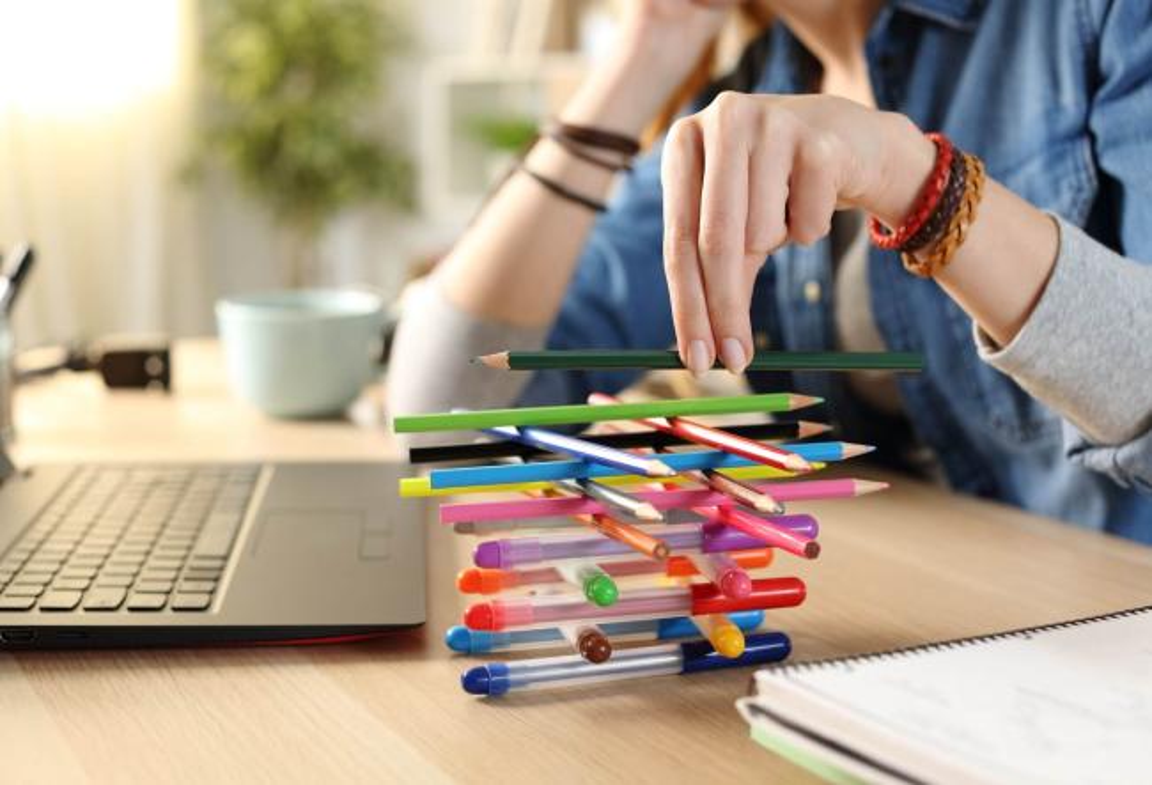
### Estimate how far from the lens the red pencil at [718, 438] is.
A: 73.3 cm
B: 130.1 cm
A: 73.3 cm

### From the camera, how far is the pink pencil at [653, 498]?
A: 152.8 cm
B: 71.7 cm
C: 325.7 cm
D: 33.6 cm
B: 71.7 cm

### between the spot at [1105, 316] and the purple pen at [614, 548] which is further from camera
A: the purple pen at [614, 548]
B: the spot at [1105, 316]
B: the spot at [1105, 316]

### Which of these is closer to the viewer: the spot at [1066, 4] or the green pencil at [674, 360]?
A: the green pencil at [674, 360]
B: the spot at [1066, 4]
A: the green pencil at [674, 360]

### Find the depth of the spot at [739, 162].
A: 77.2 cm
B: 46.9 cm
A: 77.2 cm

